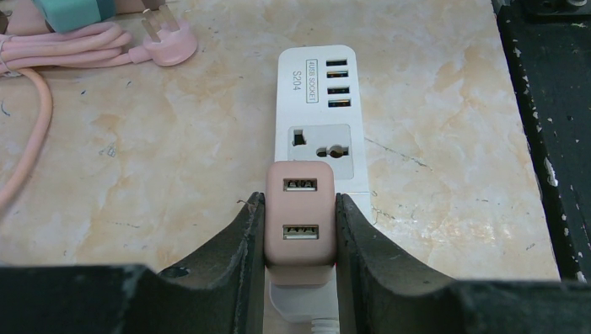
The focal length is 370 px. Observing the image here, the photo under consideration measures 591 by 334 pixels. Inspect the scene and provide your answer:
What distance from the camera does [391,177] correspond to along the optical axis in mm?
216

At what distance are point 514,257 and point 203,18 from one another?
0.907 ft

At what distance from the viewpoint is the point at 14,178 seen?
227 millimetres

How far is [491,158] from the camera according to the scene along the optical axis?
216 mm

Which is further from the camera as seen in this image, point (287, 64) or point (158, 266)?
point (287, 64)

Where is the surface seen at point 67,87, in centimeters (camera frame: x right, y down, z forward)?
(-17.1, -6.0, 27.3)

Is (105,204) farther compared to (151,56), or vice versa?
(151,56)

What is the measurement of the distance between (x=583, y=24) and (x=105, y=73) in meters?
0.35

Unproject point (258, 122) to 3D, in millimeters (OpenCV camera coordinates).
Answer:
(-25, -30, 243)

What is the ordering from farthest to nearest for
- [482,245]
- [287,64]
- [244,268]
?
[287,64]
[482,245]
[244,268]

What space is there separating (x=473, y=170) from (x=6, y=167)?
0.984ft

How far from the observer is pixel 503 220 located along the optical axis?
0.20m

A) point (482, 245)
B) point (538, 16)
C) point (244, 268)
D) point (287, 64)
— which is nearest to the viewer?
point (244, 268)

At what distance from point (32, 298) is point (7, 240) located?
240mm

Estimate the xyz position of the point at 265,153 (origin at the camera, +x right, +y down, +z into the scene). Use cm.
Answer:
(-1.9, -0.9, 23.1)

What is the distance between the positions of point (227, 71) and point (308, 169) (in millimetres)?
159

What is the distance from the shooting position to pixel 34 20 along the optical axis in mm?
273

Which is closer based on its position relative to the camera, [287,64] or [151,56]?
[287,64]

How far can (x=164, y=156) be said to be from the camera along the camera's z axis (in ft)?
0.78

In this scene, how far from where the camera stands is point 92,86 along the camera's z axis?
27.2 cm

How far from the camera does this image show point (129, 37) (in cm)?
26.8

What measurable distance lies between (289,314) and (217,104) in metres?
0.15

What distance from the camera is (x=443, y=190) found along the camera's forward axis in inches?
8.23
